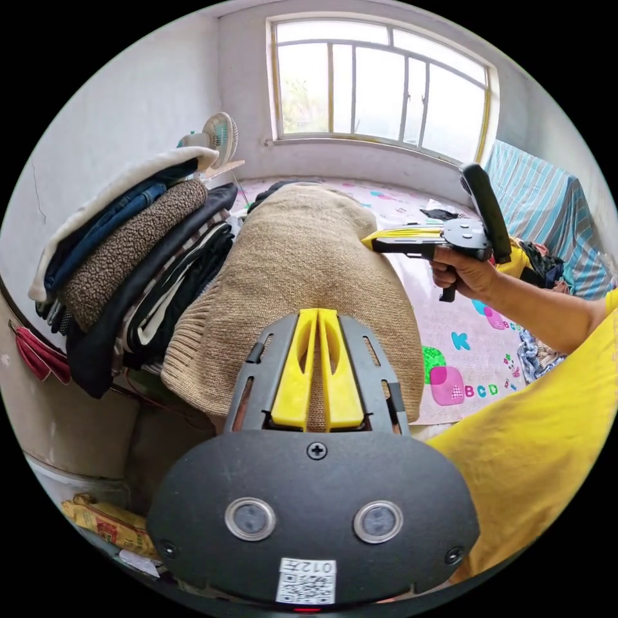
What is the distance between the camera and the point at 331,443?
0.05 m
